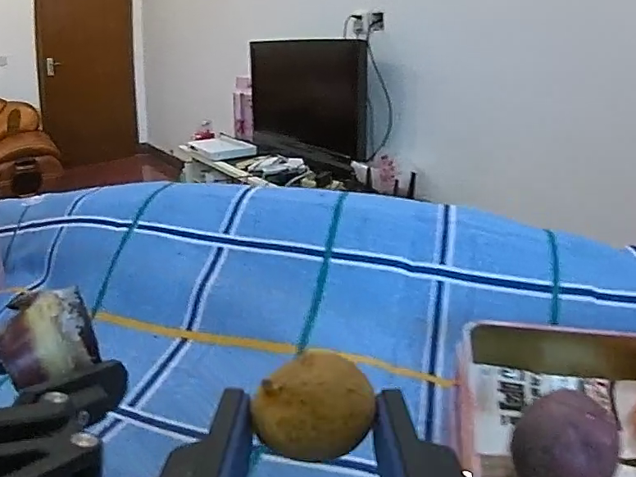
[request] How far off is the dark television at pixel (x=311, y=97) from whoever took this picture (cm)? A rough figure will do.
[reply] 189
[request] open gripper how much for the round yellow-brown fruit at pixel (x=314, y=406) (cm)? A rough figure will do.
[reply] 3
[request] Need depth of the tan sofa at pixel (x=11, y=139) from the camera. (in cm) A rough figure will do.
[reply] 305
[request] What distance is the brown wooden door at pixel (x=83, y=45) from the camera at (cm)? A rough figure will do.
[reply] 372
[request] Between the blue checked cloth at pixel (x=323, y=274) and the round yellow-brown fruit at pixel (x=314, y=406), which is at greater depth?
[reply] blue checked cloth
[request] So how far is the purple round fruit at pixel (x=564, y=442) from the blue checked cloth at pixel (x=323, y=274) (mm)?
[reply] 201
